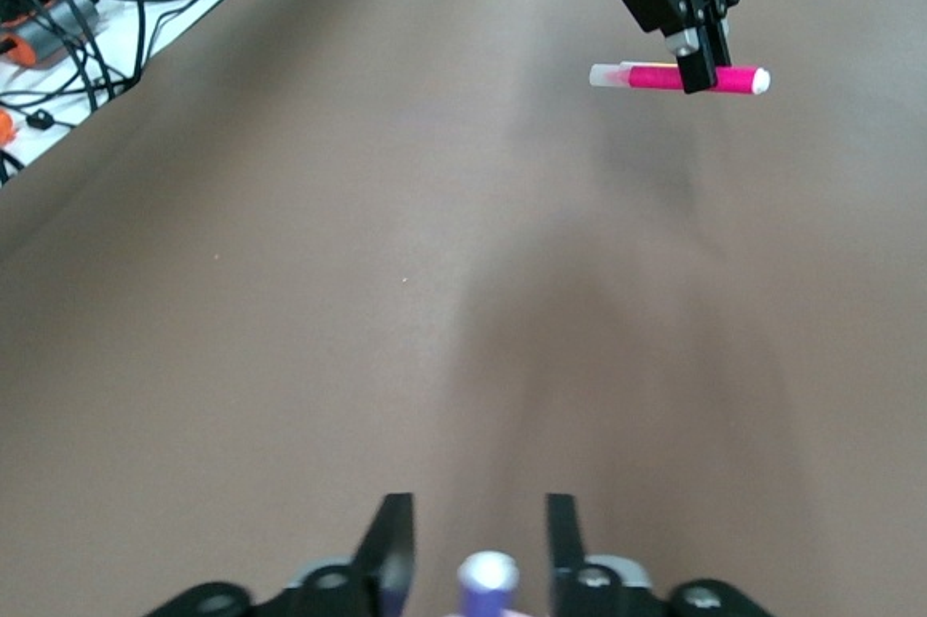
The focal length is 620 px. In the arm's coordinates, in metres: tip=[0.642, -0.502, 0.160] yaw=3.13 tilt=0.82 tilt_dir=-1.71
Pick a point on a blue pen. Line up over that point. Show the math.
Blue pen: at (488, 576)
Where the gripper would land: (467, 576)
Offset right in the picture ≈ 0.006 m
Offset up in the picture ≈ 0.001 m
Picture right, in the arm's axes = (cos(yaw), sin(yaw)) = (cos(3.13), sin(3.13)) = (-1.000, 0.012)
Picture up, in the arm's axes = (-sin(yaw), cos(yaw)) = (-0.012, -1.000)
Move = offset right × picture right + offset up × picture up = 0.006 × (-1.000, 0.012) + 0.001 × (-0.012, -1.000) = (-0.006, -0.001) m
Target = tip + move = (0.642, -0.502) + (-0.006, -0.001) = (0.636, -0.503) m
Length of the move = √((-0.006)² + (-0.001)²) = 0.006 m
Lined up to begin with (within 0.02 m)? 0.006 < 0.02, so yes
